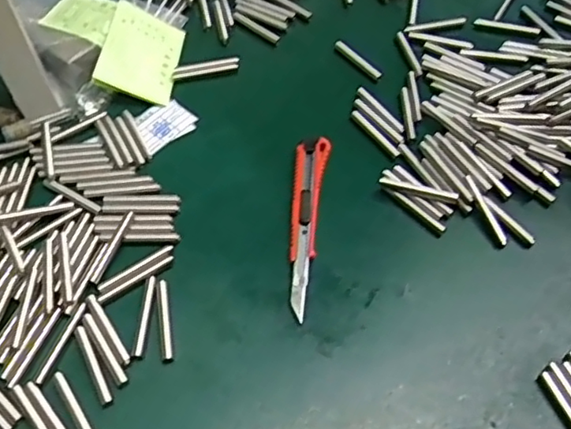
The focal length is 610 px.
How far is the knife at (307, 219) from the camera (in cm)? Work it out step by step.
Opposite edges: (324, 136), (297, 321)
Actual size across the view ≈ 13.6 cm
Size in pixels = √((324 − 297)² + (321 − 136)²) = 187 px
Distance = focal length × actual size ÷ size in pixels = 610 × 13.6 ÷ 187 = 44.4 cm
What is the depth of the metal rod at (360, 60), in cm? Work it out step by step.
Opposite edges: (335, 42), (379, 78)
Actual size across the view ≈ 5.1 cm
Size in pixels = √((379 − 335)² + (78 − 42)²) = 57 px
Distance = focal length × actual size ÷ size in pixels = 610 × 5.1 ÷ 57 = 54.6 cm
